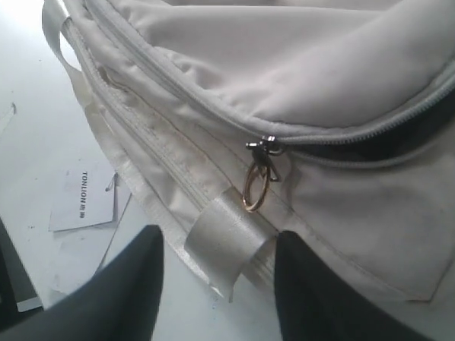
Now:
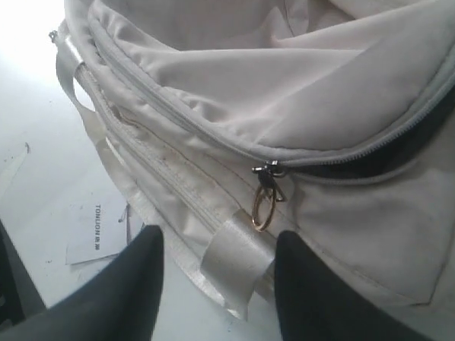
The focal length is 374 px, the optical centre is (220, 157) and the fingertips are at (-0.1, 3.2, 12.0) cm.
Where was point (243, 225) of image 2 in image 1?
[233, 204]
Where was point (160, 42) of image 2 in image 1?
out of view
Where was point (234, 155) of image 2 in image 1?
[228, 127]
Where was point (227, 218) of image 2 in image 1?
[216, 196]
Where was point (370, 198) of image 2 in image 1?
[375, 184]
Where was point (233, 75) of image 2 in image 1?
[232, 37]
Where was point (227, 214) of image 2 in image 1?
[217, 191]
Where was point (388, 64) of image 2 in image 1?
[410, 30]
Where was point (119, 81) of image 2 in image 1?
[106, 38]
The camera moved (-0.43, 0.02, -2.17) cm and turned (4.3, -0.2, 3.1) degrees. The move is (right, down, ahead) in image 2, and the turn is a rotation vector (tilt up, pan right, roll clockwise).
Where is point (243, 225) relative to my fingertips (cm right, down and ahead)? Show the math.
Match in image 1: (233, 204)
Lens distortion: small
Without the rotation = (233, 204) rotated by (-4.3, 0.2, -3.1) degrees = (238, 232)
Disparity in y = 232 − 225 = 7 px, too small to triangulate
Depth ≈ 23.3 cm
Right of the camera = (x − centre x) × depth ÷ focal length = (243 − 220) × 23.3 ÷ 374 = 1.4 cm
Down from the camera = (y − centre y) × depth ÷ focal length = (225 − 157) × 23.3 ÷ 374 = 4.2 cm
From the fingertips = (right, down, depth) − fingertips = (1.4, 4.2, 23.3) − (-0.1, 3.2, 12.0) = (1.5, 1.0, 11.3) cm
Between the fingers? no
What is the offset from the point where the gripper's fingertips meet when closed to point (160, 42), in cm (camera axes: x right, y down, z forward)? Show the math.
Match in image 1: out of view, so can't triangulate
Depth ≈ 33.1 cm
Right of the camera = (x − centre x) × depth ÷ focal length = (160 − 220) × 33.1 ÷ 374 = -5.3 cm
Down from the camera = (y − centre y) × depth ÷ focal length = (42 − 157) × 33.1 ÷ 374 = -10.2 cm
From the fingertips = (right, down, depth) − fingertips = (-5.3, -10.2, 33.1) − (-0.1, 3.2, 12.0) = (-5.2, -13.4, 21.1) cm
Between the fingers? no
